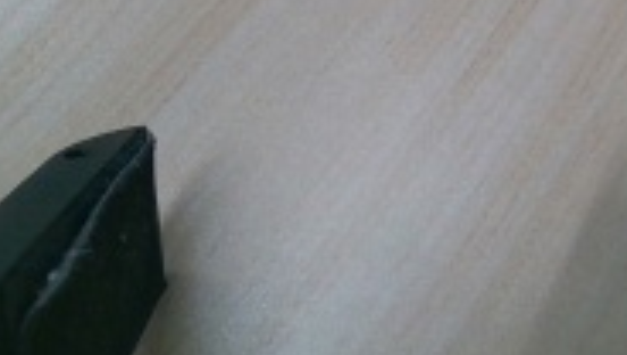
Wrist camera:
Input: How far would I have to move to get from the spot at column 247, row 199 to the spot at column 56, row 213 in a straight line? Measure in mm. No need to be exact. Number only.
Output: 43
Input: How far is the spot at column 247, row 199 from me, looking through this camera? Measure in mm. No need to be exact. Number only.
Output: 112
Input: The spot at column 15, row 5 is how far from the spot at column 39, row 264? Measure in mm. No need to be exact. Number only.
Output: 79
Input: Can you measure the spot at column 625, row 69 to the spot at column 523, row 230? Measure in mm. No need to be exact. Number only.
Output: 34
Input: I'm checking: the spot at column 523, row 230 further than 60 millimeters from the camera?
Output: yes
